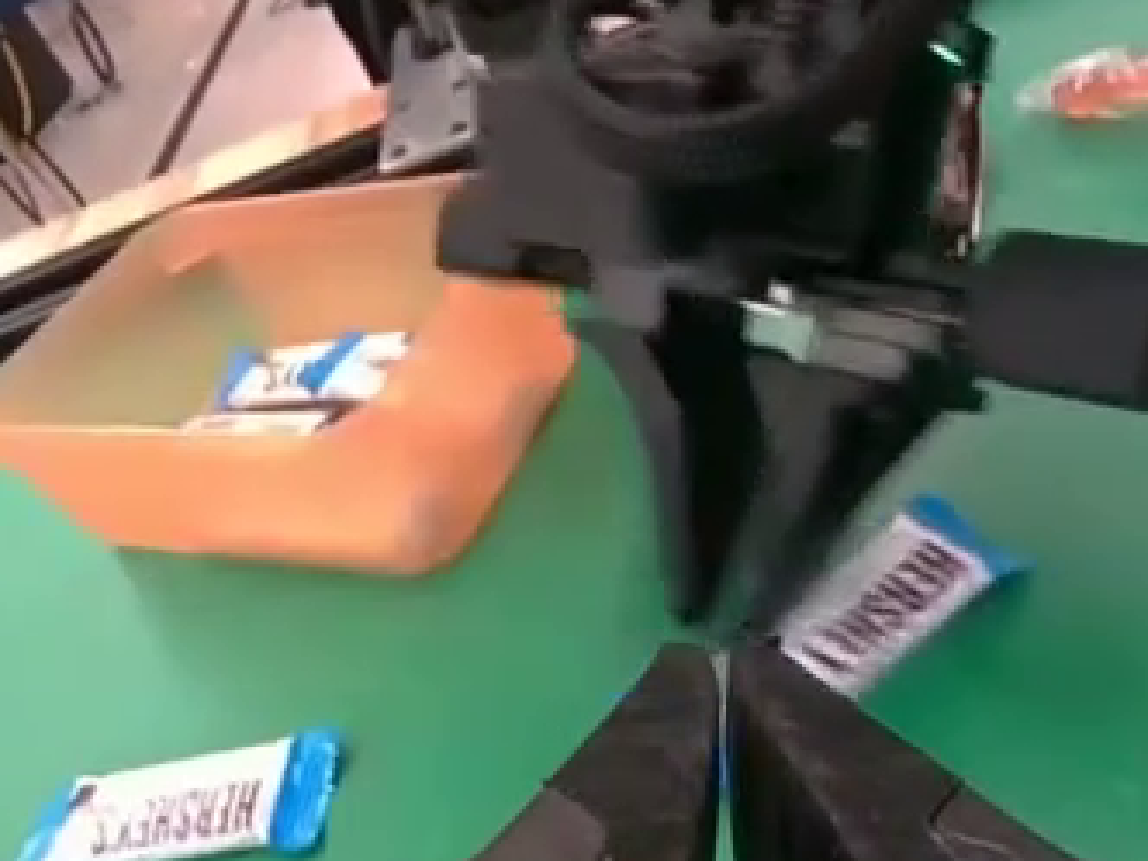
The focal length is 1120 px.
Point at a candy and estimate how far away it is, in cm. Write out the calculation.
Location: (907, 596)
Edges: (854, 551), (926, 640)
Span in the image = √((926 - 854)² + (640 - 551)²) = 114 px
Actual span ≈ 2.7 cm
Distance from the camera = focal length × actual span / span in the image = 1120 × 2.7 / 114 = 26.5 cm
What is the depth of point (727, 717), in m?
0.092
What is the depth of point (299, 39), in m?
3.570
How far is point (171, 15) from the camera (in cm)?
430.8
